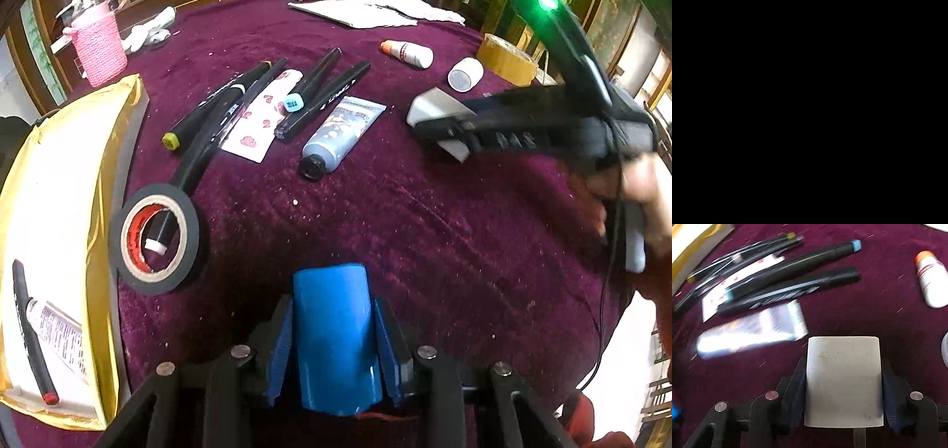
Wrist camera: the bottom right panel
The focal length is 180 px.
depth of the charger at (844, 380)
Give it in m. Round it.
approx. 0.10 meters

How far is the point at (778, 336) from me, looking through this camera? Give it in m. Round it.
approx. 0.14 meters

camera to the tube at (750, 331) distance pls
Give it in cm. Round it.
approx. 14 centimeters

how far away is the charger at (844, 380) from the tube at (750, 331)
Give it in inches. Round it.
approx. 3 inches

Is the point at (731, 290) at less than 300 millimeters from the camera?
yes

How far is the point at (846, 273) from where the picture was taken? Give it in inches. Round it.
approx. 6 inches

